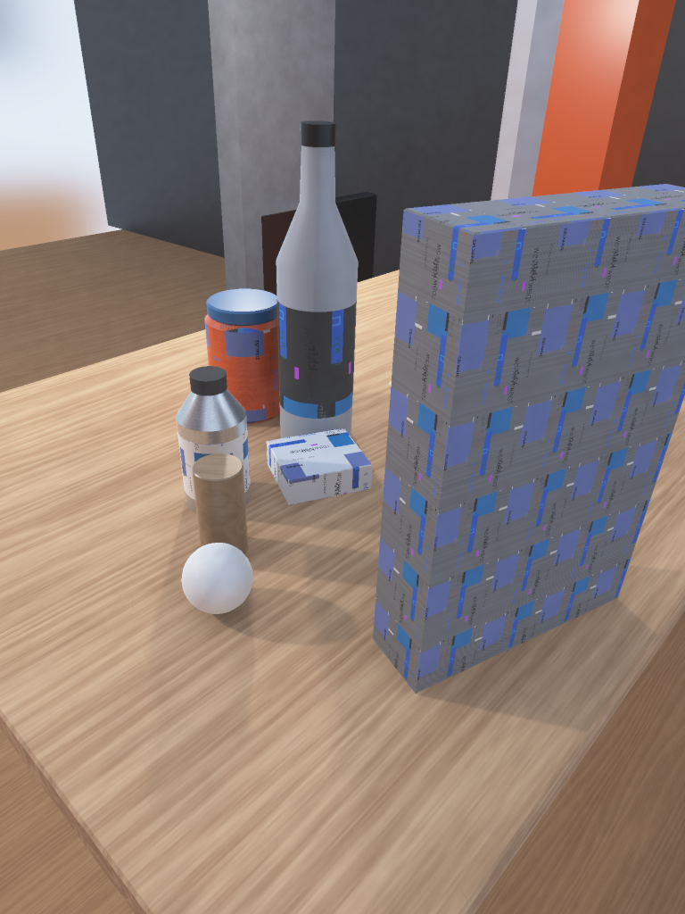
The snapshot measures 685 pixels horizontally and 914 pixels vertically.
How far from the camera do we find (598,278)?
13.06 inches

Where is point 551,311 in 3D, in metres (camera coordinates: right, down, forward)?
(0.102, -0.071, 0.327)

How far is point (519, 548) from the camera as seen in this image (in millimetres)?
413

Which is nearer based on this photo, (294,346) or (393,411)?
(393,411)

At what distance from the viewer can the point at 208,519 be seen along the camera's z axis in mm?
514

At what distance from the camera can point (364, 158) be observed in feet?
11.730

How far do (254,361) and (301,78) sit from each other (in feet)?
4.125

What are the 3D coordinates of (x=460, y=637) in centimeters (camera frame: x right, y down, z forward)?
(7.6, 11.6, 42.9)

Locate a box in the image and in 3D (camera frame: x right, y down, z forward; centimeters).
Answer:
(318,466), at (-2.2, 0.9, 61.3)

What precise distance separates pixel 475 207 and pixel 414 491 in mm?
151

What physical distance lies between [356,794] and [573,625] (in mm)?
209

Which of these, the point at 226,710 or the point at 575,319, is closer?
the point at 575,319

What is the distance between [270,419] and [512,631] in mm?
382

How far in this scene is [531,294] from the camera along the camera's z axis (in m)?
0.314

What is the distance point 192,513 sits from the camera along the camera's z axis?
1.946 feet

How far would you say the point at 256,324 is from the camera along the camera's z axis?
67.6 cm

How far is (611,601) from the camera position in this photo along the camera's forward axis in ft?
1.683
